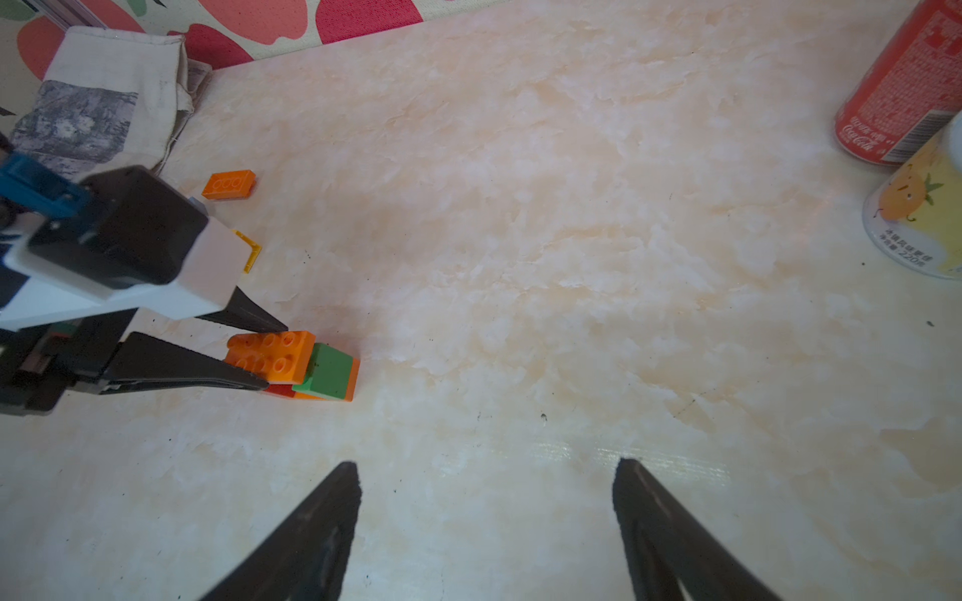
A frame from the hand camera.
how far do the fingers have to go forward to get to the green brick at 329,371

133 millimetres

How far to the side of the end effector does the green brick at 329,371 lie?

left 115 millimetres

